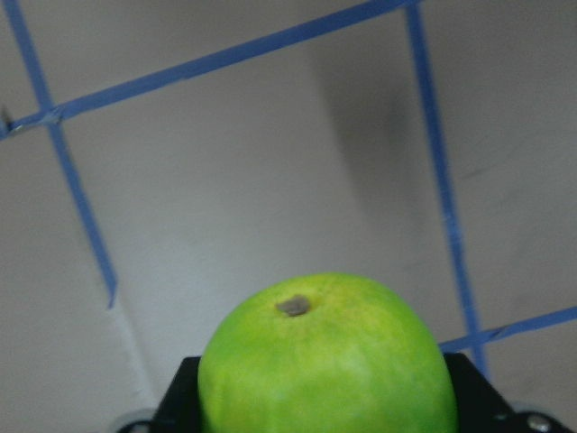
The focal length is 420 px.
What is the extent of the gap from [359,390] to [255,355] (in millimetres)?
32

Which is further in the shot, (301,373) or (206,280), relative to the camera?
(206,280)

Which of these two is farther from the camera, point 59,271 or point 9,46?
point 59,271

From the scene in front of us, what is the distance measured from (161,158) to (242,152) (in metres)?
0.054

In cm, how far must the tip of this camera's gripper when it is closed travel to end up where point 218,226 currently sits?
15.4

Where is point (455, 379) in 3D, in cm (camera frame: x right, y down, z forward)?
(5.3, 5.2, 13.3)

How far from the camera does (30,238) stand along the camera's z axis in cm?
29.6

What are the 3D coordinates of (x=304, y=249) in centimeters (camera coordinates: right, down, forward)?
(1.0, 2.3, 29.5)

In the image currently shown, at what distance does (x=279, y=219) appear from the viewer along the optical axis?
0.291m

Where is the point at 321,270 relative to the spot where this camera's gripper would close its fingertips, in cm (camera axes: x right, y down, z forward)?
(1.0, -2.0, 13.8)

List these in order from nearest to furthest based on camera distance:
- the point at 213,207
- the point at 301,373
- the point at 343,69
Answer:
the point at 301,373, the point at 343,69, the point at 213,207

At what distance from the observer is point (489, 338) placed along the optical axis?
12.09 inches

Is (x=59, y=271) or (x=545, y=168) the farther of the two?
(x=59, y=271)

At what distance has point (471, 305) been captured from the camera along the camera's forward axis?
302mm

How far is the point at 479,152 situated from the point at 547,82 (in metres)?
0.060

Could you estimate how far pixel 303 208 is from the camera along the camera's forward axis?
0.289 meters

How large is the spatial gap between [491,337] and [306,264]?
0.147 meters

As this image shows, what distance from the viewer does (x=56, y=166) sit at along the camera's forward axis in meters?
0.285

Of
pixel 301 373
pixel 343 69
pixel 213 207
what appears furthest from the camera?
pixel 213 207

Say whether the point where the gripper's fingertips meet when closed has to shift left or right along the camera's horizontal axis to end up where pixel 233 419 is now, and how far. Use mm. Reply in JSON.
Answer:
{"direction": "left", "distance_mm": 28}

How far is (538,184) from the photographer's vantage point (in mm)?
282

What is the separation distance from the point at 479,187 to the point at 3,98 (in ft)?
1.060

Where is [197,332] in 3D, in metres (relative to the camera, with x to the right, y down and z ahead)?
(-0.068, 0.086, 0.310)

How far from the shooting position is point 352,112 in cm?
27.4

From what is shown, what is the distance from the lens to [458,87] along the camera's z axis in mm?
270

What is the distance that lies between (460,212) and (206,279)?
7.21 inches

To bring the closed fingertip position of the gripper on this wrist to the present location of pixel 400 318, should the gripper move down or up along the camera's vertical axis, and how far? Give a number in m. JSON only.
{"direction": "up", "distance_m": 0.020}
